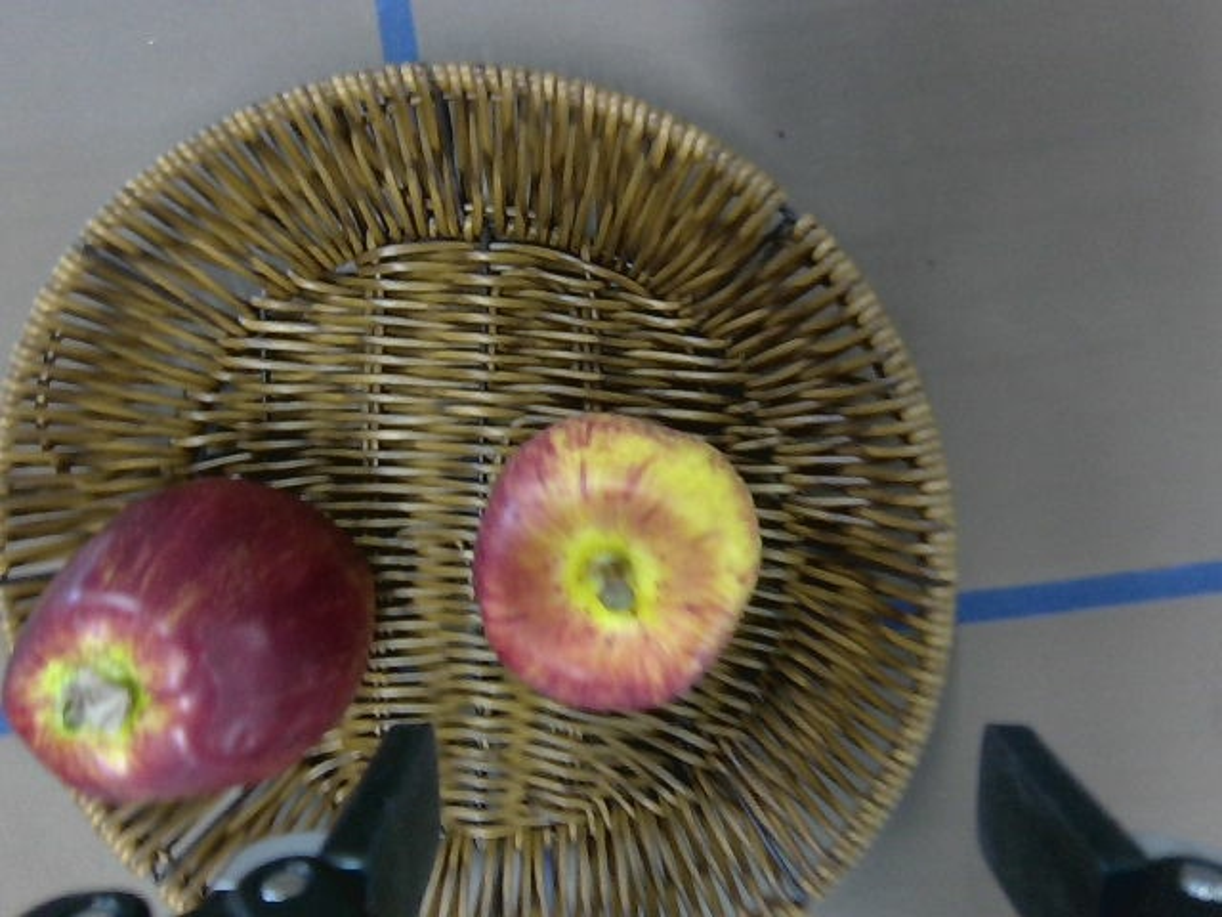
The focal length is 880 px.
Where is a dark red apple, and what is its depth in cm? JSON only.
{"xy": [182, 640], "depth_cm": 18.9}
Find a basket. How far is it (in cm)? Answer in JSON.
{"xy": [575, 115], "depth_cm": 21.3}
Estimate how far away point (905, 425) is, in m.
0.22
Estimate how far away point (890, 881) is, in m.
0.28
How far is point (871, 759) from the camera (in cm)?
24.2
